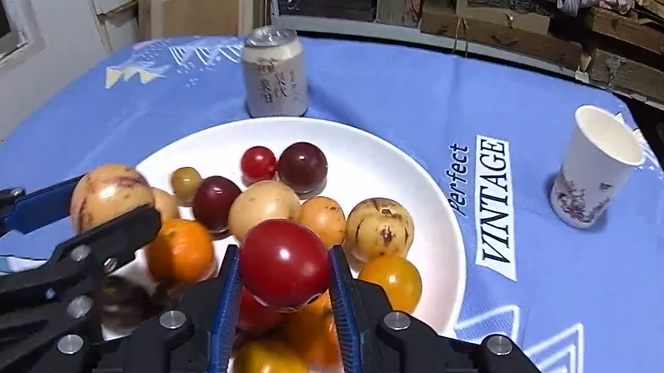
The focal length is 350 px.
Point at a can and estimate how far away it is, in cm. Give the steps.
Position in the image: (274, 72)
Opposite edges: (243, 74), (304, 69)
Apparent span = sqrt((304 - 243)^2 + (74 - 69)^2) = 61 px
Real span ≈ 6.2 cm
Distance = focal length * real span / apparent span = 350 * 6.2 / 61 = 35.6 cm
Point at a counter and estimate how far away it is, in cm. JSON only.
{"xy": [397, 88], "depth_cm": 39.1}
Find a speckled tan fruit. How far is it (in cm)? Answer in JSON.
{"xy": [110, 195], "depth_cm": 13.7}
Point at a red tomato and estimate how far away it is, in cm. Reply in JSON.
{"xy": [284, 262], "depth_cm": 10.4}
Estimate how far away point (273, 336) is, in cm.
15.8
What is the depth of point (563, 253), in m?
0.202
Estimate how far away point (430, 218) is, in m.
0.218
